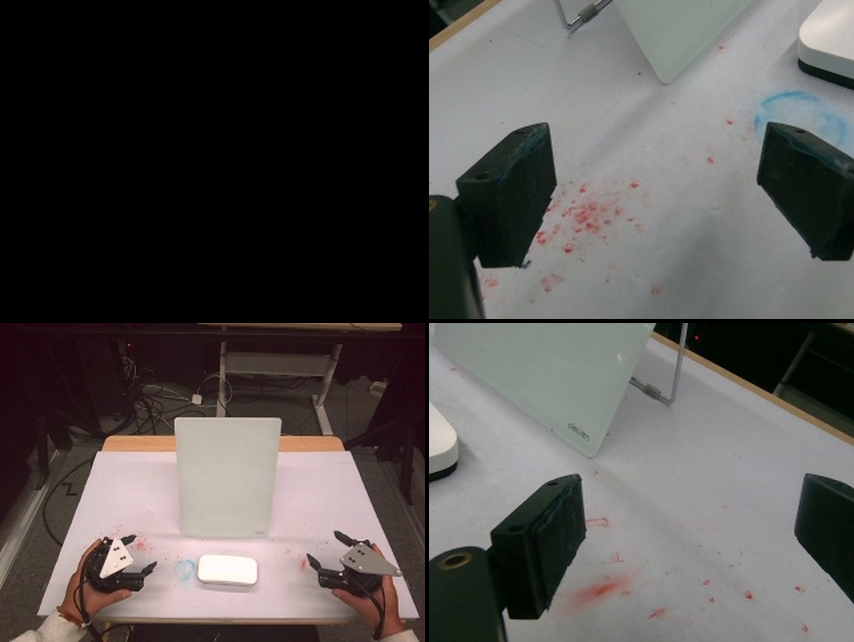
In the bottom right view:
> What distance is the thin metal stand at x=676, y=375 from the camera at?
29.4 centimetres
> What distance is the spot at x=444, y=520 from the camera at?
16.6 centimetres
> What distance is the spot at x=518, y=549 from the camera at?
6.7 centimetres
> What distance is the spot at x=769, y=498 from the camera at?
24.4 centimetres
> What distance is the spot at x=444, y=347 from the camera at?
29.0 centimetres
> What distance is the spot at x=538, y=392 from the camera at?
24.1 centimetres
